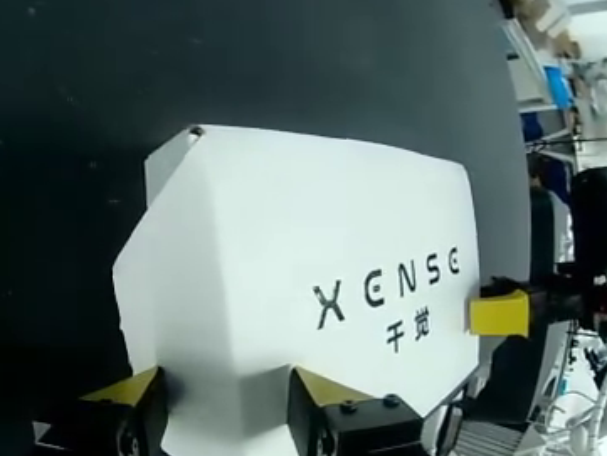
Query: From the camera, how far is the box @ (311, 251)?
Result: The box @ (311, 251) appears at a camera distance of 12.2 cm.
Query: Depth estimate for the spot at pixel (448, 22), please.
Result: The estimated depth of the spot at pixel (448, 22) from the camera is 35.5 cm.
Query: does the camera sit more than 8.8 cm from the spot at pixel (155, 167)
Reply YES or NO.
Result: YES
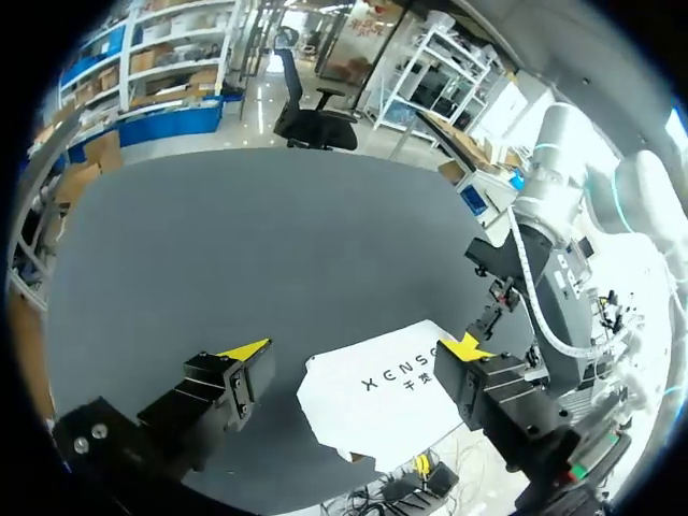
Query: From the camera, how far is the lid @ (392, 393)?
Result: The lid @ (392, 393) appears at a camera distance of 26.1 cm.
Query: Depth estimate for the spot at pixel (392, 345), please.
Result: The estimated depth of the spot at pixel (392, 345) from the camera is 30.1 cm.
Query: does the camera sit more than 80 cm from the spot at pixel (485, 303)
Reply YES or NO.
Result: NO
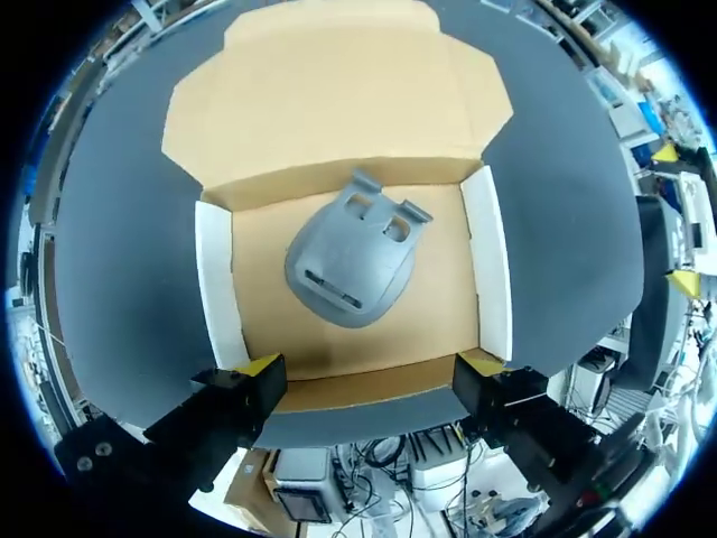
Query: From the camera, how far is the spot at pixel (291, 332)?
Result: The spot at pixel (291, 332) appears at a camera distance of 17.1 cm.
Query: Depth estimate for the spot at pixel (333, 183), please.
Result: The estimated depth of the spot at pixel (333, 183) from the camera is 15.8 cm.
Query: does the camera sit more than 24 cm from the grey metal phone stand @ (350, 262)
Reply YES or NO.
Result: NO
